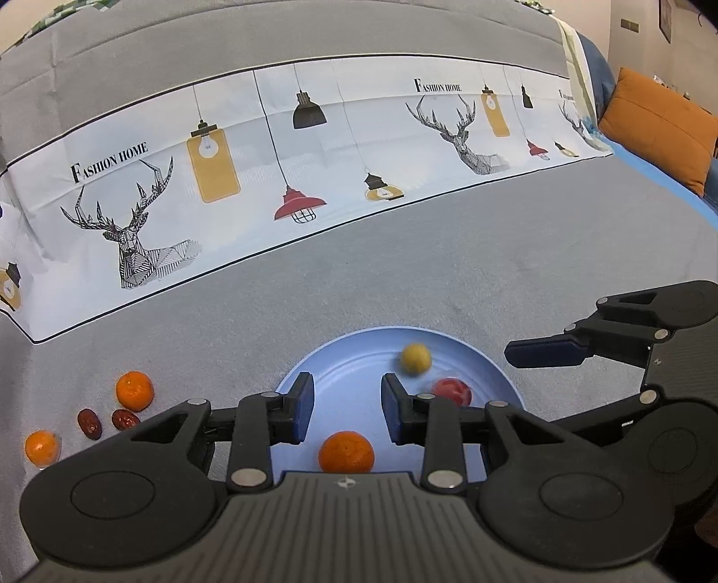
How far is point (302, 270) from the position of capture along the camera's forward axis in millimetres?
388

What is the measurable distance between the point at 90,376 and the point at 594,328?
433mm

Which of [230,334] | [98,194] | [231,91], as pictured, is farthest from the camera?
[231,91]

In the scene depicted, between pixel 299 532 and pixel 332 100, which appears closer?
pixel 299 532

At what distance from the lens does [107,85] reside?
317mm

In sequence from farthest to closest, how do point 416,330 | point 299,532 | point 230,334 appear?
point 230,334 > point 416,330 > point 299,532

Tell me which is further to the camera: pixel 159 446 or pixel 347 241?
pixel 347 241

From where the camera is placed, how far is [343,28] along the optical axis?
17.50 inches

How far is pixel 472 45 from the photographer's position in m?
0.565

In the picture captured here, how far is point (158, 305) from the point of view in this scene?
350mm

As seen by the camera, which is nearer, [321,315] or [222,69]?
[321,315]

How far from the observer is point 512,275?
14.66 inches

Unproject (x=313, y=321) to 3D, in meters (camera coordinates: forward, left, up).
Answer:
(0.332, 0.036, -0.021)

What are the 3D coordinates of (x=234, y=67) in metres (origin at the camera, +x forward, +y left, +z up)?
(0.403, 0.179, 0.362)

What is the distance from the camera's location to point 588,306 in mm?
327

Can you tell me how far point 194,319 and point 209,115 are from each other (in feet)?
1.036

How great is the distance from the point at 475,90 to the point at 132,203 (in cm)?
71.5

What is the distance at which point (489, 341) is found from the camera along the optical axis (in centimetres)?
30.3

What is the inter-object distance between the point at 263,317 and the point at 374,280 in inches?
5.04

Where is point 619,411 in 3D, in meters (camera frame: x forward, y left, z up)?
(0.088, -0.100, -0.041)

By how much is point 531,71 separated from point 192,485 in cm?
106.0

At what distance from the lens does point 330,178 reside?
0.505 meters

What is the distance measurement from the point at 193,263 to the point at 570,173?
31.70 inches
